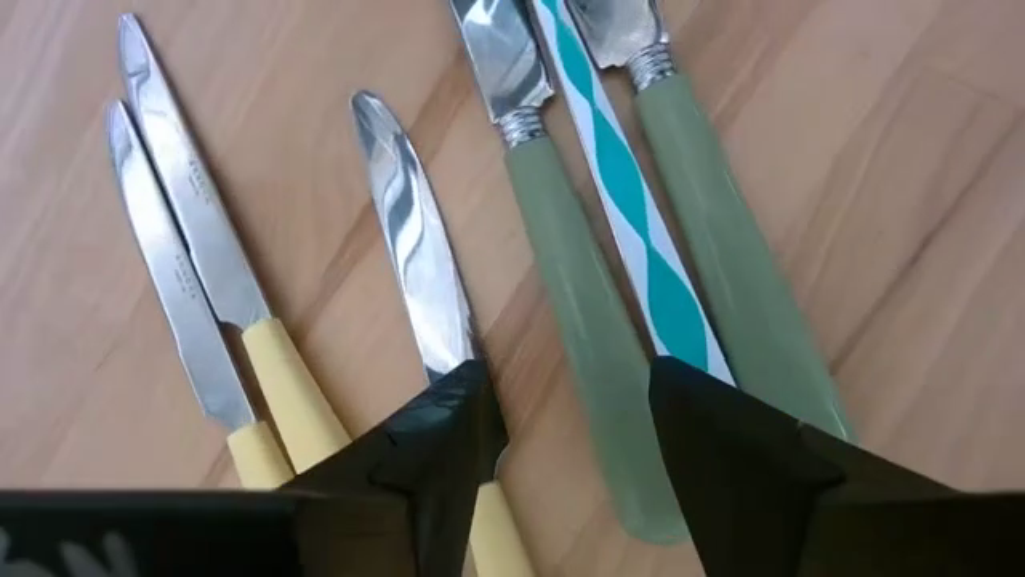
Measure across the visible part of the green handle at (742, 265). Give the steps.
Real span ≈ 1.6 cm
Edge pixels: (704, 283), (771, 252)
Span in pixels = sqrt((771 - 704)^2 + (283 - 252)^2) = 74 px
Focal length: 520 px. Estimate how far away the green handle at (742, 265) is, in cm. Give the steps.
Depth = focal length * real span / span in pixels = 520 * 1.6 / 74 = 11.2 cm
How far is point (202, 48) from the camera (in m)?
0.15
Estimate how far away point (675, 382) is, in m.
0.09
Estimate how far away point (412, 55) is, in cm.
13.5
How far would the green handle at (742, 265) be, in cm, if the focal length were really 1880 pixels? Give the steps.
Depth = focal length * real span / span in pixels = 1880 * 1.6 / 74 = 40.6 cm
